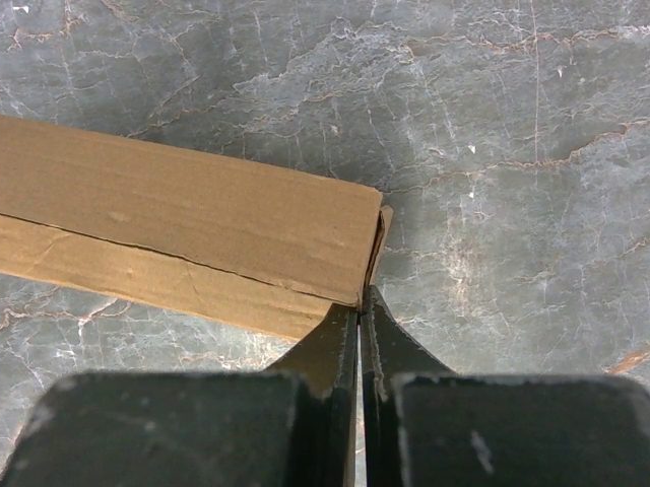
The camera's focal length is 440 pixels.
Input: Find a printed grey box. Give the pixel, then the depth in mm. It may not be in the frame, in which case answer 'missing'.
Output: missing
